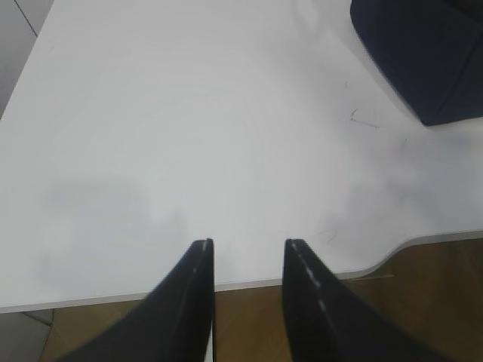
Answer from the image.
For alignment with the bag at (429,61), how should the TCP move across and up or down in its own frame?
right 6.2 in, up 1.8 in
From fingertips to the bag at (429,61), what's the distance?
approx. 11.2 in
